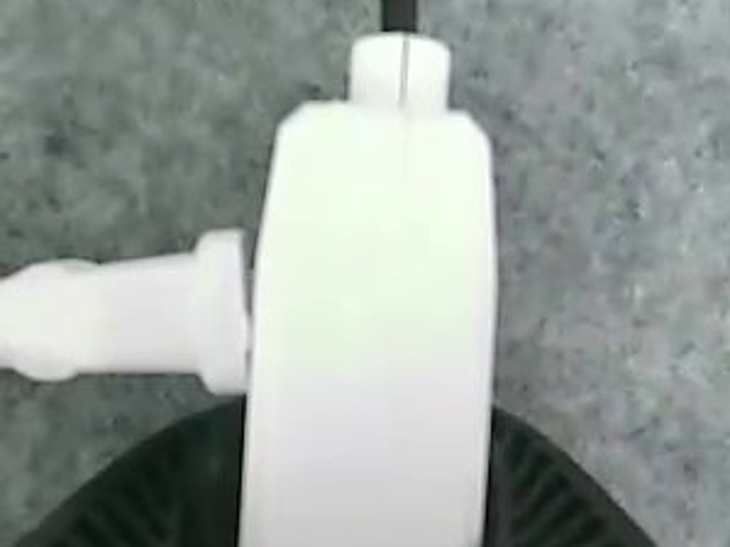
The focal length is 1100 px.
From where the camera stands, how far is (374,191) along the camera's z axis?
0.095m

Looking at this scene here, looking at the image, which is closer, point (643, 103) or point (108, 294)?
point (108, 294)

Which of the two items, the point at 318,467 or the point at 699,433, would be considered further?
the point at 699,433

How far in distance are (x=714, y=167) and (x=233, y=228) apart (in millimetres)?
54

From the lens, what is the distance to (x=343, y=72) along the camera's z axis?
4.49 inches

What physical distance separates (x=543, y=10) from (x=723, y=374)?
0.045m

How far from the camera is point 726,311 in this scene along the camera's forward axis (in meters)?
0.122

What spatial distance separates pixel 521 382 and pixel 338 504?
0.098 ft

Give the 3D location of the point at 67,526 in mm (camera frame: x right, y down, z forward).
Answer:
(-26, 22, 98)

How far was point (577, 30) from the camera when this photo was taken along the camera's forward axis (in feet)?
0.388

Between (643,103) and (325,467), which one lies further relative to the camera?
(643,103)

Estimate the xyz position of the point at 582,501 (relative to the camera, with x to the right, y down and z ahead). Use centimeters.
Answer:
(2.0, 2.1, 10.2)

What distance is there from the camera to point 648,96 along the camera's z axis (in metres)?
0.120

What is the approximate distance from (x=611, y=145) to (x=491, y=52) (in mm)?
17

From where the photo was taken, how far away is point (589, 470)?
11.9cm

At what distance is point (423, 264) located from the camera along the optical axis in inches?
3.73

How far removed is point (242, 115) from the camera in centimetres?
11.2

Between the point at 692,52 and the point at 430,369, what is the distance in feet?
0.171

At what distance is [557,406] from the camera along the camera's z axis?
0.387 feet

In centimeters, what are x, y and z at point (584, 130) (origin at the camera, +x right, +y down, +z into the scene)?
(2.4, -1.6, 11.9)
